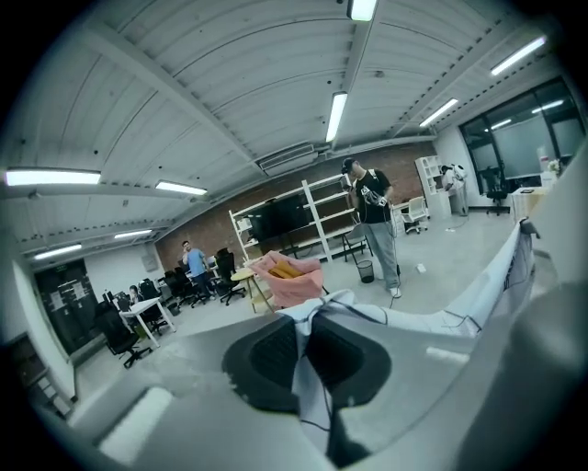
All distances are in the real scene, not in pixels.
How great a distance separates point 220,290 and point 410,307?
3.647 meters

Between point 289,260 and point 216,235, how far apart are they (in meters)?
3.251

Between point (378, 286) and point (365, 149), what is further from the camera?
point (365, 149)

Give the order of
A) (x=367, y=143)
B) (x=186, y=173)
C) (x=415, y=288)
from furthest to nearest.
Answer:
1. (x=367, y=143)
2. (x=186, y=173)
3. (x=415, y=288)

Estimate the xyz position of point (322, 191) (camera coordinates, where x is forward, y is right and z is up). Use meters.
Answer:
(3.424, 0.612, 1.236)

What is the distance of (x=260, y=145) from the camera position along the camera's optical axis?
2369 millimetres

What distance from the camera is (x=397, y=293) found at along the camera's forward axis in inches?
51.99

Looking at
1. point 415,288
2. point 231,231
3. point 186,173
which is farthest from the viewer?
point 231,231

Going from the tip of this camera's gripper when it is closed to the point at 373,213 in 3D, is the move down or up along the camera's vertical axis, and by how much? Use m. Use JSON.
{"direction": "up", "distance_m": 0.343}

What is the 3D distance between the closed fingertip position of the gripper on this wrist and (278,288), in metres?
1.372

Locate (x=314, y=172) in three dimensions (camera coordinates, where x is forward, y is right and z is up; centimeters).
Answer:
(345.8, 41.3, 179.4)

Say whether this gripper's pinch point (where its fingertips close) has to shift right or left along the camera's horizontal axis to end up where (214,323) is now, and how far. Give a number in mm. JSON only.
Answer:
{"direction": "left", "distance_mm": 1469}

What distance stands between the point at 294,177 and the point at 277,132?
146.2 cm

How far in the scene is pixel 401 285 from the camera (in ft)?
4.676

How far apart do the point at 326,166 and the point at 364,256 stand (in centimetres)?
246.1

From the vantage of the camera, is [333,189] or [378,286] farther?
[333,189]

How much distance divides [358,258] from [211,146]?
3441 millimetres

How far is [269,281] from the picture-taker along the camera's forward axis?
4.602 feet

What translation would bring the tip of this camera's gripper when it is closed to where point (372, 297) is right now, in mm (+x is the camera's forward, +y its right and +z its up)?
(1368, 869, -638)

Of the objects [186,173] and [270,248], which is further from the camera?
[270,248]

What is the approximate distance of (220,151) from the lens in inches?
79.86

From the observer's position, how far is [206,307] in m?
2.684

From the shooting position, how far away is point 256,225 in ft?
9.999

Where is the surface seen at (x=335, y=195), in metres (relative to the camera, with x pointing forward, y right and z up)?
(3.021, 0.836, 1.012)

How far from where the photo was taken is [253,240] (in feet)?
10.873

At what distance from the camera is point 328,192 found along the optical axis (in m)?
3.414

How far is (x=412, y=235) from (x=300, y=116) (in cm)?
334.7
